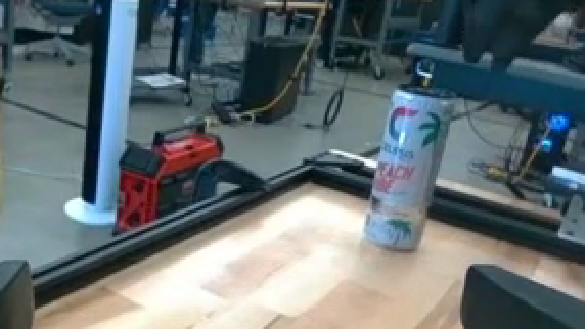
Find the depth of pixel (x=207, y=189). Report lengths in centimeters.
73.6 centimeters

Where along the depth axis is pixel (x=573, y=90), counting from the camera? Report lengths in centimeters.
108.5 centimeters

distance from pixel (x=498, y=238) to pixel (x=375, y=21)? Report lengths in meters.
4.811 meters

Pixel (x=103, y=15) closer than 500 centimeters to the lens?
Yes

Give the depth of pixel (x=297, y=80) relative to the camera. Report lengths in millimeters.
4629 millimeters

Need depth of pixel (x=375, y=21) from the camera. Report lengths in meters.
5.405 meters

